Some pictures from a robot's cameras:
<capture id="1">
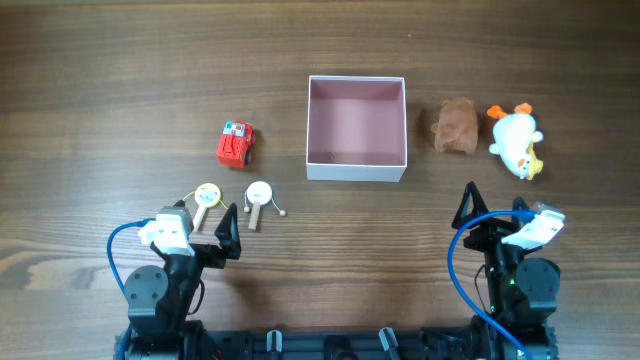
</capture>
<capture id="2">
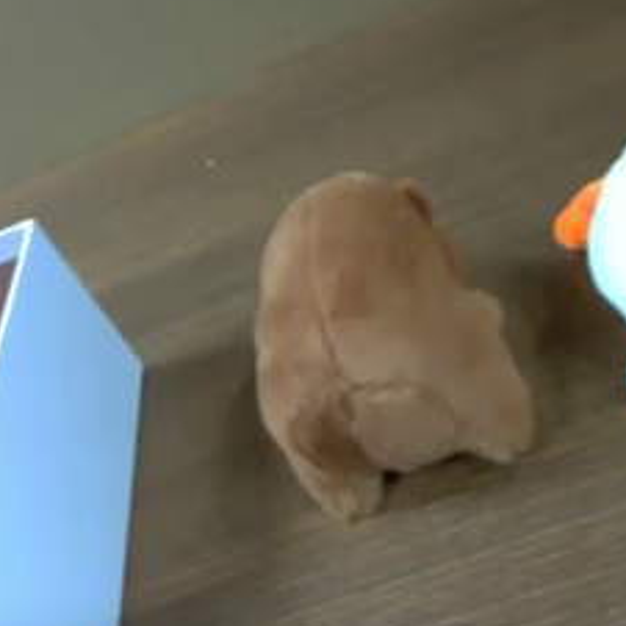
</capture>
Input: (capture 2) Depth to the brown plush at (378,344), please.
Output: 0.260 meters.
